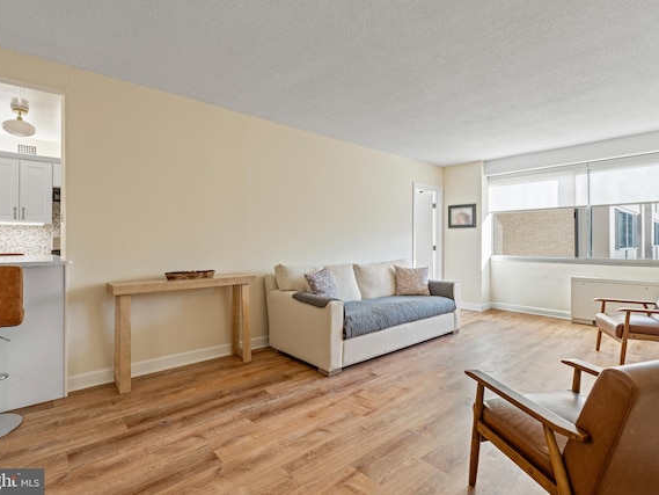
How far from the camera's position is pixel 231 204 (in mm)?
3523

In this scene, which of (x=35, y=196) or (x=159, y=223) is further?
(x=35, y=196)

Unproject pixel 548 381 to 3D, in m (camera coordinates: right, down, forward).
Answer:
(1.84, 1.13, 2.79)

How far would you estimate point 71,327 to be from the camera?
2690 mm

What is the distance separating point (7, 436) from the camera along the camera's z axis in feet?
6.71

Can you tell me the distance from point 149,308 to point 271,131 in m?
2.25

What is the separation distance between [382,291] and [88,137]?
11.2ft

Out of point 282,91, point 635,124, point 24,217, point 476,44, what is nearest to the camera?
point 476,44

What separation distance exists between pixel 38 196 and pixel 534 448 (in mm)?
6099

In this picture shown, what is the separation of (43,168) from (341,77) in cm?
457

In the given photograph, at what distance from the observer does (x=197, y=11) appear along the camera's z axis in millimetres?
2053

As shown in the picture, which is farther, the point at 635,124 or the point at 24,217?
the point at 24,217

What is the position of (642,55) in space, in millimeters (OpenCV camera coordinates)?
(2301, -1413, 2430)

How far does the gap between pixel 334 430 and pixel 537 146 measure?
484 centimetres

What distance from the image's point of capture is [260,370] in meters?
3.09

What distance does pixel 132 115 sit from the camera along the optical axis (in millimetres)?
2962

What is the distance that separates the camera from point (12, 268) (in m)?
2.02

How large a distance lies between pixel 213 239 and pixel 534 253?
16.1ft

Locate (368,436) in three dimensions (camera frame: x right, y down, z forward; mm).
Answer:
(241, 1147, 2033)

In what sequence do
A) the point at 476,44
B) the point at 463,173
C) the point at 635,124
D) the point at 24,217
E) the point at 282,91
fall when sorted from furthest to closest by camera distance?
the point at 463,173 > the point at 24,217 > the point at 635,124 > the point at 282,91 > the point at 476,44

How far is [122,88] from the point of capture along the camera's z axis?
2917 mm

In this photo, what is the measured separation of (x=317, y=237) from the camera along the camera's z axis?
14.1 feet

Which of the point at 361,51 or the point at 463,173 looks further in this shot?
the point at 463,173
